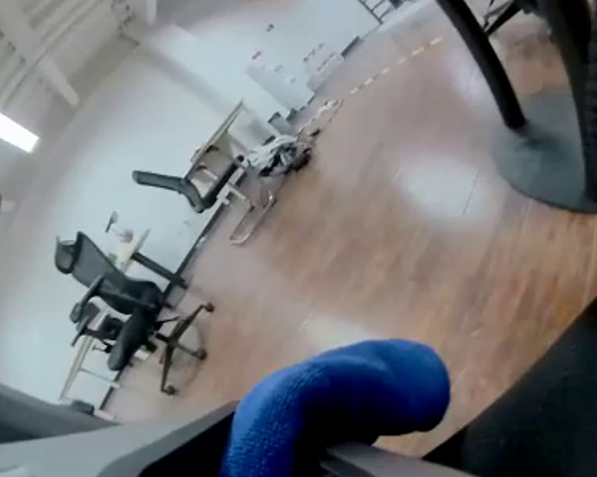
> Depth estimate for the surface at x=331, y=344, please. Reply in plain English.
Looks like 0.66 m.
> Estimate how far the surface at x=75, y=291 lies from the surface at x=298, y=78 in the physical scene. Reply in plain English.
Estimated: 4.64 m.
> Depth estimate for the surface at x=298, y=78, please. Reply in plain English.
Estimated at 3.56 m.
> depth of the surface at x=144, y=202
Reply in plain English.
2.97 m from the camera.
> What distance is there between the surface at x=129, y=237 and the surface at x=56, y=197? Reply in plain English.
approx 1.52 m
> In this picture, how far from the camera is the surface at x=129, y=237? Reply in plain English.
Estimated at 2.31 m.
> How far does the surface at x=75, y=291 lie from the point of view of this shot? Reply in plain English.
Looks like 2.48 m.
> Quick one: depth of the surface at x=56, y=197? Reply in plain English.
2.33 m from the camera.
